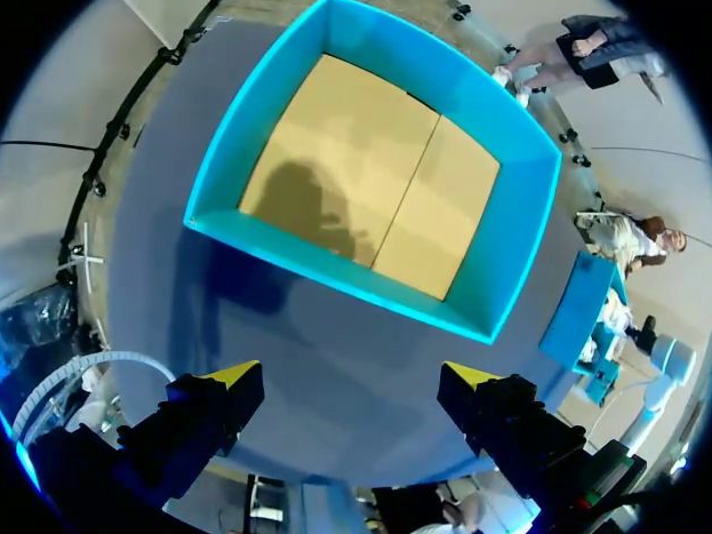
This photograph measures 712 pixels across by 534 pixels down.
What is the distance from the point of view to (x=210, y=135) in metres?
0.268

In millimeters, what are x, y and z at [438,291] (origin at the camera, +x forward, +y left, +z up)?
(392, -139, -40)

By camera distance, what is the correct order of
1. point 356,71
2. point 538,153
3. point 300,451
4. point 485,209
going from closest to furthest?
point 538,153 → point 356,71 → point 485,209 → point 300,451

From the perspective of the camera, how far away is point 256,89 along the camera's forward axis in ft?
0.549

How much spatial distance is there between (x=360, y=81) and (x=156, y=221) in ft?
1.247

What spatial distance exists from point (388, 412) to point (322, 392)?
15.7 cm

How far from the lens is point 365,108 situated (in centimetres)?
29.9

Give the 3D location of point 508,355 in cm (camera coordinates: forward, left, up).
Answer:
(48.3, -37.7, -21.4)

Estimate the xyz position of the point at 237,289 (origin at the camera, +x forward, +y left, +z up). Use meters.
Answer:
(0.332, 0.178, -0.033)

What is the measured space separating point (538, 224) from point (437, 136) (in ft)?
0.664

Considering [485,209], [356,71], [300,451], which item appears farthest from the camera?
[300,451]

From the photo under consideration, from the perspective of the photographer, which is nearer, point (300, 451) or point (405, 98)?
point (405, 98)

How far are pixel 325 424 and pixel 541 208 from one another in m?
0.546

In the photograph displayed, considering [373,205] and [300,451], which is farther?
[300,451]

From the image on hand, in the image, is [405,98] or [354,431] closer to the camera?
[405,98]

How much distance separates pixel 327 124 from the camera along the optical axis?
0.296m

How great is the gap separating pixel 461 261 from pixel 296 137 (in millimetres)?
325

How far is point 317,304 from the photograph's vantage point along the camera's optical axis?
1.182 feet

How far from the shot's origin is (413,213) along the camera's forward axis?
0.351 metres

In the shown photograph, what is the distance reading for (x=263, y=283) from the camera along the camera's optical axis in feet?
1.105

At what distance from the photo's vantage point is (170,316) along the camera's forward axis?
31.7cm

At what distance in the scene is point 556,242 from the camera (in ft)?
1.437

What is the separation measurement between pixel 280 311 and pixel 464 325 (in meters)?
0.262
